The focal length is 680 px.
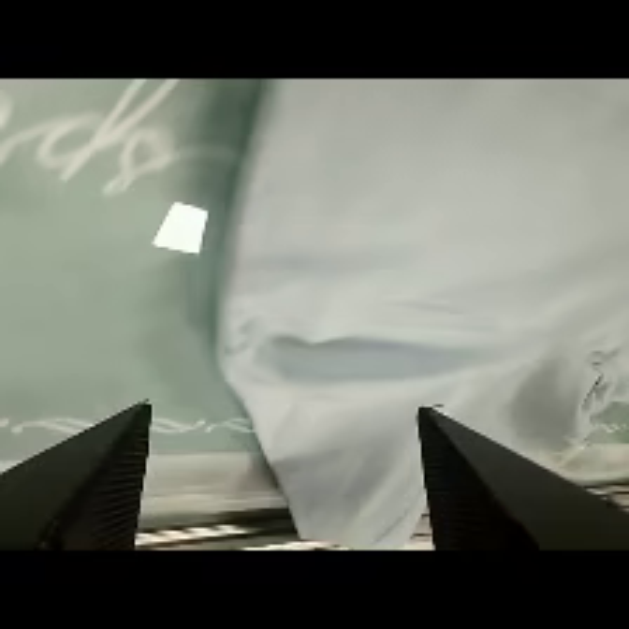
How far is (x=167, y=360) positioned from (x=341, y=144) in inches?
3.67

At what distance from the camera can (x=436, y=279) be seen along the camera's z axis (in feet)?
0.83

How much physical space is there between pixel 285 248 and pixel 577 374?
0.22 metres

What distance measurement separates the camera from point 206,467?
290 mm

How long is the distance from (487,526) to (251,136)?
0.406 feet

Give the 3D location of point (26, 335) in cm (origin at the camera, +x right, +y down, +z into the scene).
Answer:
(-7.9, 0.3, 19.9)

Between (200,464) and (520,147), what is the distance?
176mm

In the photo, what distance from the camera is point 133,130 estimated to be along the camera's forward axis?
16.4 centimetres

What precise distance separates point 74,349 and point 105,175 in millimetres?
64

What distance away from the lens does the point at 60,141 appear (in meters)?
0.16

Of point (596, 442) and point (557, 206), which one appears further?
point (596, 442)

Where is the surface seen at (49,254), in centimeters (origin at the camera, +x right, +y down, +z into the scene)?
(-6.6, -1.9, 18.1)

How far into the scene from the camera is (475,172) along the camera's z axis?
0.721 ft

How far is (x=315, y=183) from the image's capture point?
196 millimetres

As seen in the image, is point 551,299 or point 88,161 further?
point 551,299

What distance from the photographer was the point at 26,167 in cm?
16.1

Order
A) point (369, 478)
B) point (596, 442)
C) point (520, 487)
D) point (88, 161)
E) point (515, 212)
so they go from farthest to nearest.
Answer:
point (596, 442)
point (369, 478)
point (515, 212)
point (88, 161)
point (520, 487)

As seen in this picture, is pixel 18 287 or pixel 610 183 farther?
pixel 610 183

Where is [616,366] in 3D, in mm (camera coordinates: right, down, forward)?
(175, 22, 366)

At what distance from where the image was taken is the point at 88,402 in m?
0.23

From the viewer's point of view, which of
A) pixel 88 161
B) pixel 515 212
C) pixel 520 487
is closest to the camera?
pixel 520 487

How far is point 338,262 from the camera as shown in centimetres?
22.4

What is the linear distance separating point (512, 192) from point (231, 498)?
185 millimetres
